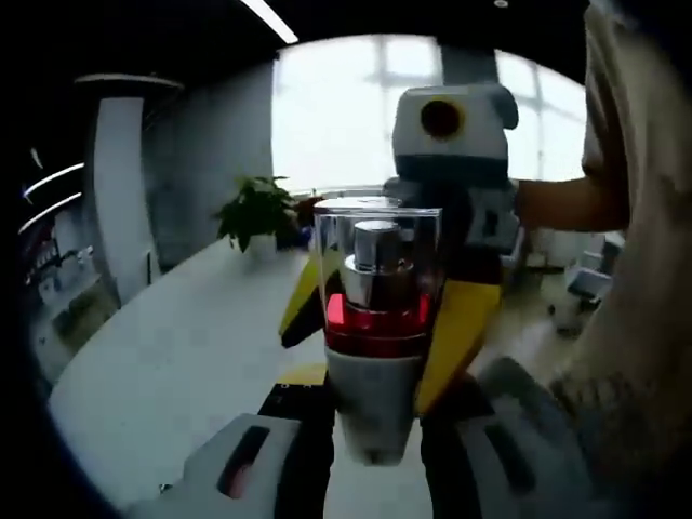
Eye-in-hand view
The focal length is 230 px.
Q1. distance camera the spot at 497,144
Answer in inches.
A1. roughly 4.0 inches

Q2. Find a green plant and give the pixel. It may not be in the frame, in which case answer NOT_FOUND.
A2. 257,211

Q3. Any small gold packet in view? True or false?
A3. false

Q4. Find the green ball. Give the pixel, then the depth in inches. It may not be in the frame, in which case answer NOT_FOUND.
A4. NOT_FOUND

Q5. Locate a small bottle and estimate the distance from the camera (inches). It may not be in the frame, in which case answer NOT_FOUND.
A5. 375,346, 2.8 inches

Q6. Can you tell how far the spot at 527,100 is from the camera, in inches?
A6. roughly 60.0 inches

